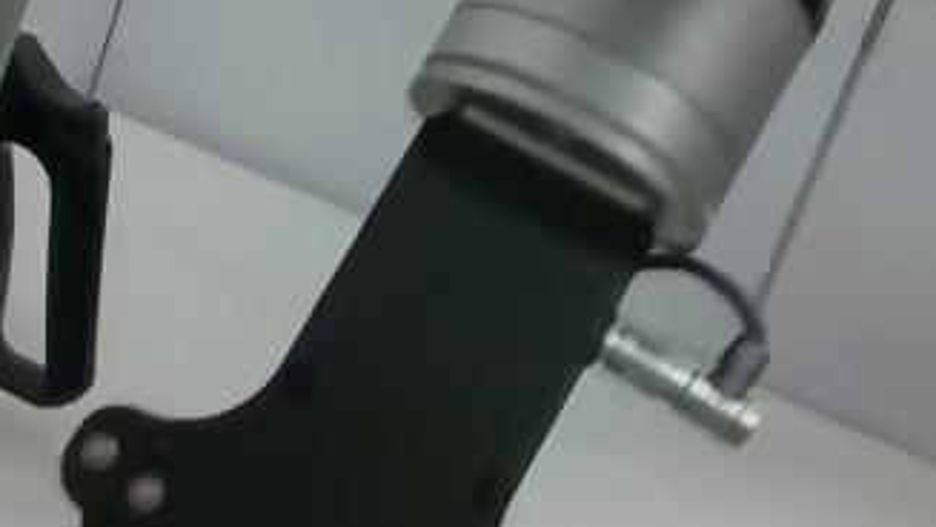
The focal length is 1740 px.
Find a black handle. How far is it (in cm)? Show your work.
Pixel: (55, 121)
Endpoints: (23, 398), (52, 64)
Apparent size = √((52 − 23)² + (398 − 64)²) = 335 px
Actual size ≈ 10.2 cm
Distance = focal length × actual size ÷ apparent size = 1740 × 10.2 ÷ 335 = 53.0 cm
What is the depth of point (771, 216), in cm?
89.5
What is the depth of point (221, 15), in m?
0.993
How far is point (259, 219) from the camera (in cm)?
87.7
